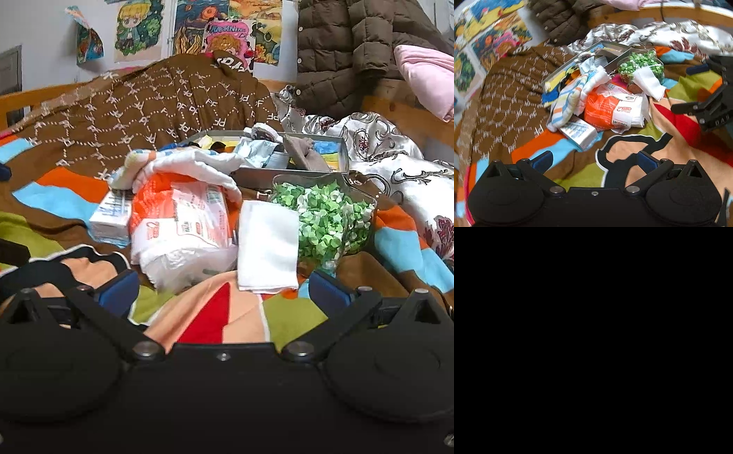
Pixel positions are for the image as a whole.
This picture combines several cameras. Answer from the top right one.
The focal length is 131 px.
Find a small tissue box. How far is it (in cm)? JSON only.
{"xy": [579, 132], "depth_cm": 29.5}
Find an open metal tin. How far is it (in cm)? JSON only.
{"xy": [607, 52], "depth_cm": 39.3}
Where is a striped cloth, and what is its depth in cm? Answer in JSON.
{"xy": [567, 101], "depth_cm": 28.3}
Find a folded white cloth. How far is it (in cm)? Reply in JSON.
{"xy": [649, 83], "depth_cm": 28.7}
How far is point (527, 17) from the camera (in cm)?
80.2
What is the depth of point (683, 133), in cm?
21.2
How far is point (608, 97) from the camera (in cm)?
27.7
